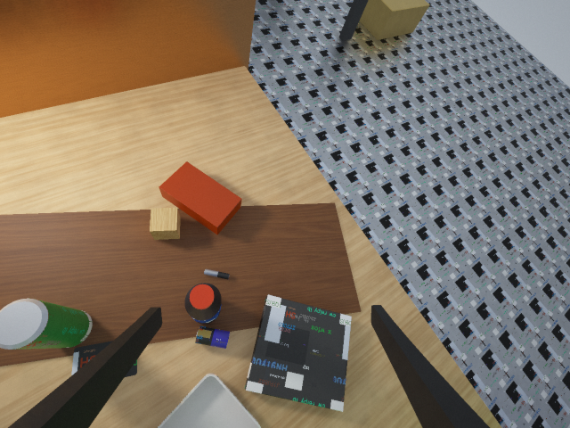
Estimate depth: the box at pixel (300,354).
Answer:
It's about 45.5 centimetres away.
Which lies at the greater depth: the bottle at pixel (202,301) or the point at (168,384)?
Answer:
Probably the point at (168,384).
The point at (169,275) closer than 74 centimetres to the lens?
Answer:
yes
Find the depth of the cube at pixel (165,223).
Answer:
Roughly 47.6 centimetres from the viewpoint.
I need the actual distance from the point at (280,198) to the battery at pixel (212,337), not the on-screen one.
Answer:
~30.3 centimetres
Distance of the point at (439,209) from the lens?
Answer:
I'd say 192.5 centimetres.
